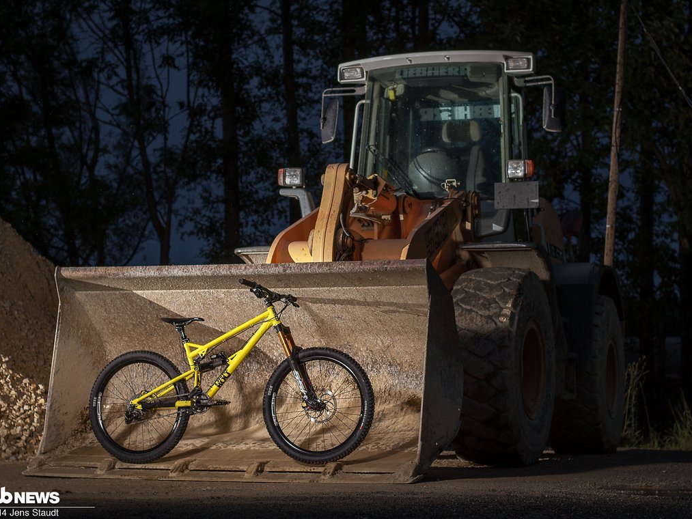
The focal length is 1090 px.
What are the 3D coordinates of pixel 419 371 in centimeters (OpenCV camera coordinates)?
(47, 72, 699)

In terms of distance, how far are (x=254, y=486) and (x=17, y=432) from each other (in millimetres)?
2527

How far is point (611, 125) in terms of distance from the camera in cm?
1926

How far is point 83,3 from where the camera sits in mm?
28772

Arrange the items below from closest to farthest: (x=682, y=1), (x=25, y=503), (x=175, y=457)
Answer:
(x=25, y=503), (x=175, y=457), (x=682, y=1)

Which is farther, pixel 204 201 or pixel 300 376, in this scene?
pixel 204 201

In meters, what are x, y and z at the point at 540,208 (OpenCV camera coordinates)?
(1.40, -0.37, 7.87)

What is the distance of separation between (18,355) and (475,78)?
4.07 m

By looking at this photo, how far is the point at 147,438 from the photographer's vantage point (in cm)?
688

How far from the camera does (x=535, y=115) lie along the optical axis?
20.5 m

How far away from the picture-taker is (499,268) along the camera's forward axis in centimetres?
676

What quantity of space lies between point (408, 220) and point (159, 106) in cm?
2243

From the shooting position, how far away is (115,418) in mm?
6896

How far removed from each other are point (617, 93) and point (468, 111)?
766 cm

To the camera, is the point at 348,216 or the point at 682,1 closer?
the point at 348,216

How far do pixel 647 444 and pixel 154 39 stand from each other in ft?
64.1

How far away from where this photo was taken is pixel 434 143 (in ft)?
27.0

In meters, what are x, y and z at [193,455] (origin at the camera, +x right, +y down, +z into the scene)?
(-0.93, 1.20, 6.69)

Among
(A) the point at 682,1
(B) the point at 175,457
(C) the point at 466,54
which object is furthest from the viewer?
(A) the point at 682,1

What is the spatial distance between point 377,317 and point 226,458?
4.12 feet

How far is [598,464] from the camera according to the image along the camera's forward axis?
7.30 m

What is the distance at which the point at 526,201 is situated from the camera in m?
7.31

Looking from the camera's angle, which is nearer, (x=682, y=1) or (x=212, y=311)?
(x=212, y=311)
